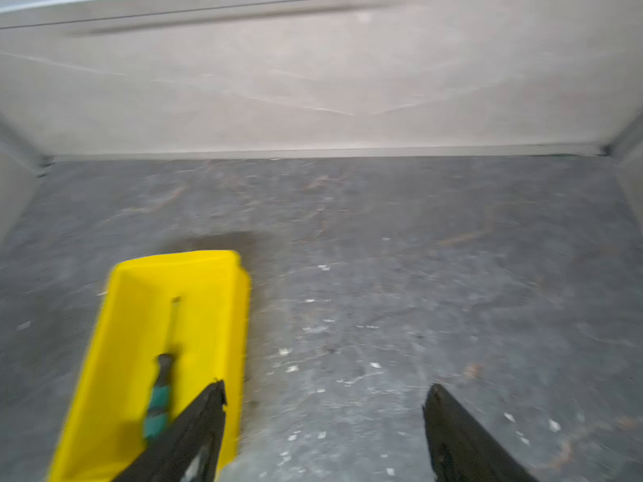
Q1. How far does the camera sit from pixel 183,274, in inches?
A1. 15.9

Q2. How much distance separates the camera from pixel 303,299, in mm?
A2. 410

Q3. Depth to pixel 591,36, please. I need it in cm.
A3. 33.1

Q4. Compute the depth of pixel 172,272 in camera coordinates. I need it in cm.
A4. 39.6

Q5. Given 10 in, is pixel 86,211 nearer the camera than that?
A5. No.

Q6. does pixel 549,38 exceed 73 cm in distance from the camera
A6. No.

